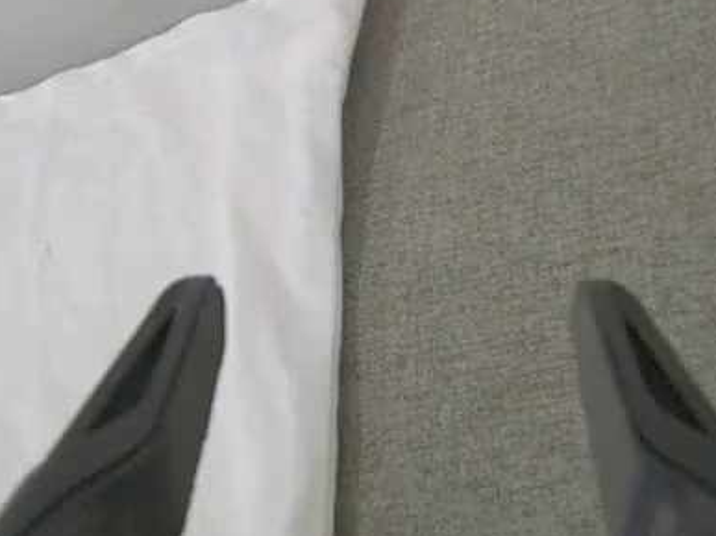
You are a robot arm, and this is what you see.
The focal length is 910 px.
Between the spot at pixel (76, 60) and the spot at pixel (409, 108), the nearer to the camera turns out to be the spot at pixel (409, 108).
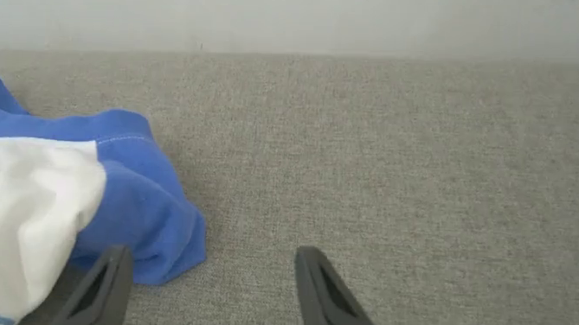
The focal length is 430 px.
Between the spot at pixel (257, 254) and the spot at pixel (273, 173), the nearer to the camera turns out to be the spot at pixel (257, 254).
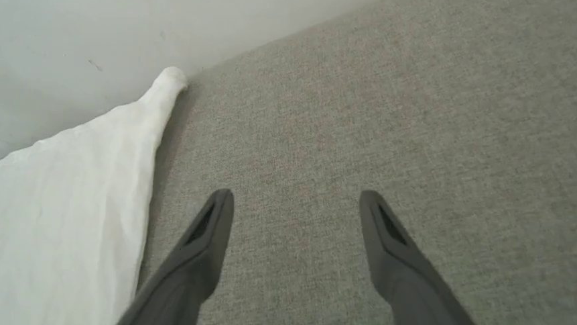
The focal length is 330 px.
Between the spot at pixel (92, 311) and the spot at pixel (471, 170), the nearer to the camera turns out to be the spot at pixel (471, 170).
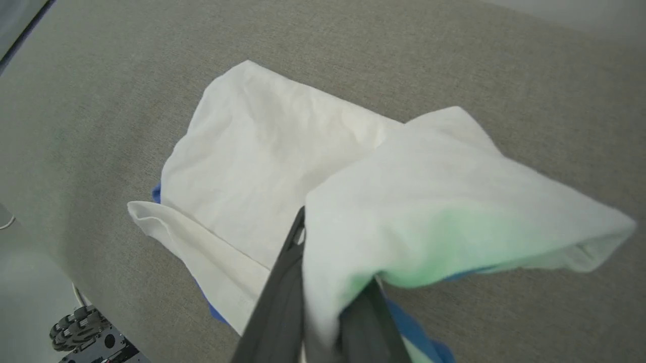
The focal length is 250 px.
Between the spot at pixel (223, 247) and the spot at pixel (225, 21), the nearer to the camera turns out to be the spot at pixel (223, 247).
